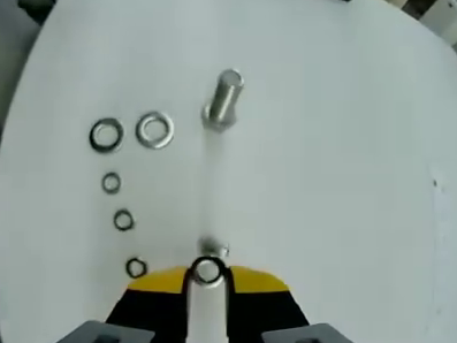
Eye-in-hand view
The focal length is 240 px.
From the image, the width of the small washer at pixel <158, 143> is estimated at 3 centimeters.
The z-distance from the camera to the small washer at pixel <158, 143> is 22 centimeters.
